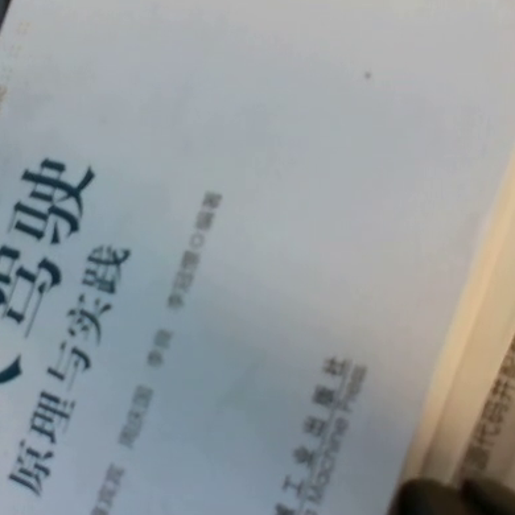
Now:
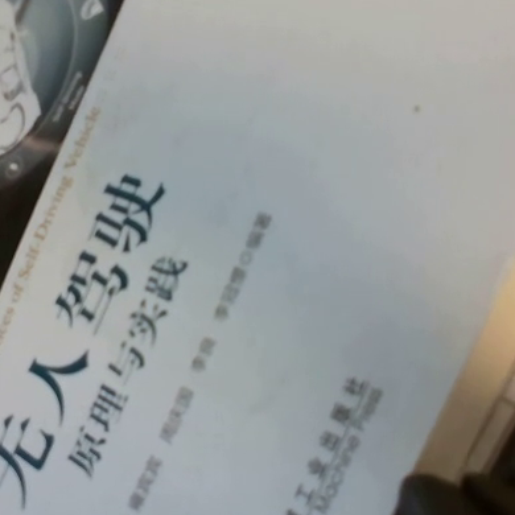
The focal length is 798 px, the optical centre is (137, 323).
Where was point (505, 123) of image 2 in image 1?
[158, 72]
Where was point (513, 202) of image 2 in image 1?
[167, 138]
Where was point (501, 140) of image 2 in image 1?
[156, 87]
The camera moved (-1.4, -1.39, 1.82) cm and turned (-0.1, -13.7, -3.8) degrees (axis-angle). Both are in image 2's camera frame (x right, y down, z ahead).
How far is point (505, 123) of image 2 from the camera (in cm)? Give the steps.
In image 1: (158, 72)
Lens distortion: small
With the camera's turn undone = (158, 72) rotated by (0.1, 13.7, 3.8) degrees = (372, 69)
Shift in x = 372 − 505 = -133 px
Pixels from centre = 372 − 137 = 235 px
Depth = (focal length × move right − pixels from centre × move ahead) / shift = (798 × (-1.4) − 235 × 1.82) / (-133) = (-1117.2 − 427.7) / (-133) = -1544.9 / (-133) = 11.6 cm
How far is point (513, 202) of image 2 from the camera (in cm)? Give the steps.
In image 1: (167, 138)
Lens distortion: small
With the camera's turn undone = (167, 138) rotated by (0.1, 13.7, 3.8) degrees = (377, 138)
Shift in x = 377 − 513 = -136 px
Pixels from centre = 377 − 137 = 240 px
Depth = (focal length × move right − pixels from centre × move ahead) / shift = (798 × (-1.4) − 240 × 1.82) / (-136) = (-1117.2 − 436.8) / (-136) = -1554 / (-136) = 11.4 cm
